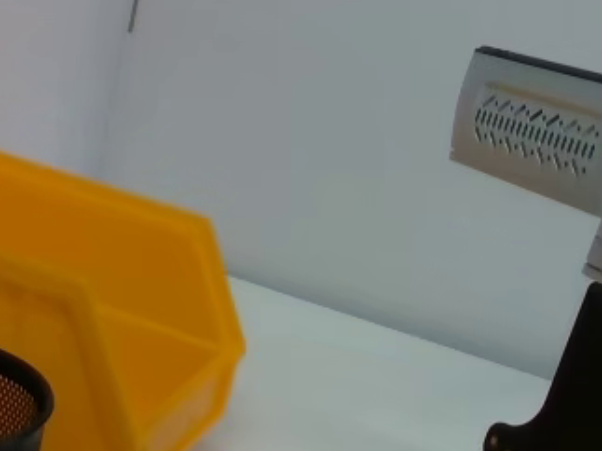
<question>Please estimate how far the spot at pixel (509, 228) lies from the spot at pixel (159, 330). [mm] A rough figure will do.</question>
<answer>Best guess: 362 mm.</answer>
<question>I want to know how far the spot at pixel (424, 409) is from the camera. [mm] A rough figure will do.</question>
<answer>About 722 mm.</answer>
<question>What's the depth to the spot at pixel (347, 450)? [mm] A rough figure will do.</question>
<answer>It's 634 mm away.</answer>
